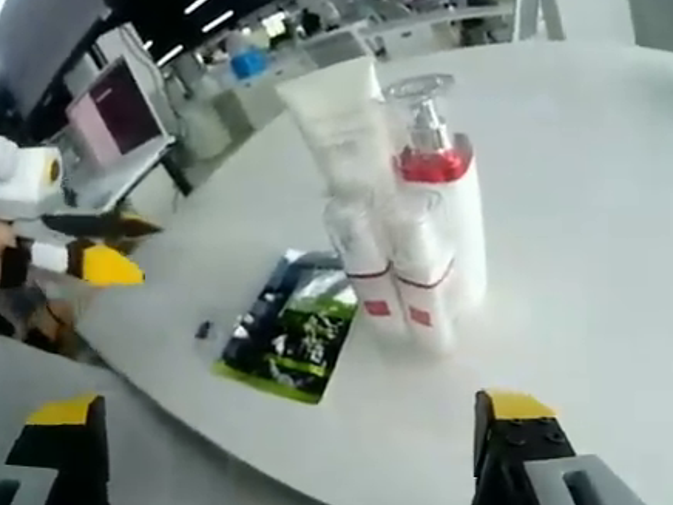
Input: Which is farther away in this picture, the red collar at <434, 166> or pixel <224, 343>?
Output: pixel <224, 343>
Input: The tall white tube at <335, 132> is how far from the camera? Roughly is fine. Don't use digits.
Output: eighteen centimetres
Input: What depth does the camera see the flat green-and-black sachet at <294, 332> at? Roughly is fine. Don't use digits.
Output: twenty-eight centimetres
Input: What's the distance to pixel <459, 286> from the camera position? Roughly is fine. Don't use digits.
Output: nineteen centimetres
Input: Tell me the distance between the tall white tube at <335, 132> and pixel <514, 37>. Roughly is fine. Don't use digits.
Output: one hundred eighty centimetres
